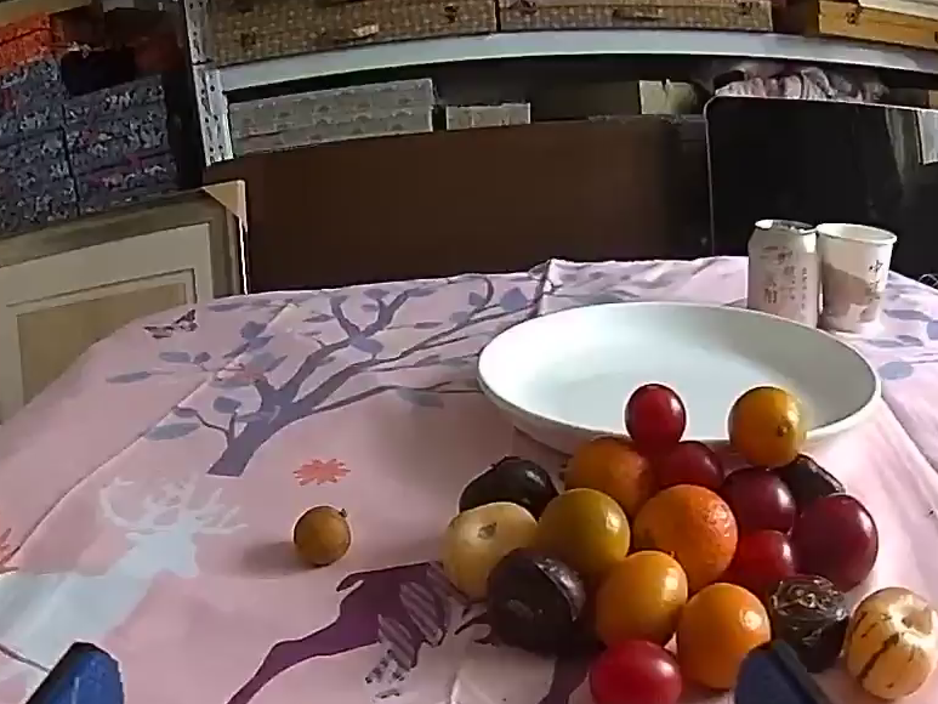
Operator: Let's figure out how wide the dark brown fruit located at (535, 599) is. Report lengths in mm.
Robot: 38 mm
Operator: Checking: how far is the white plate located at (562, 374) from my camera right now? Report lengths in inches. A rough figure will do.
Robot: 20 in
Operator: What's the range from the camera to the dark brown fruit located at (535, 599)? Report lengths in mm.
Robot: 266 mm
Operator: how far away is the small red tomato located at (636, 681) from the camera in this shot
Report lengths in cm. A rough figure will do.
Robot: 23 cm
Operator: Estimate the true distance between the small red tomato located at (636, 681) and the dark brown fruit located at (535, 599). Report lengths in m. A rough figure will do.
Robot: 0.05 m
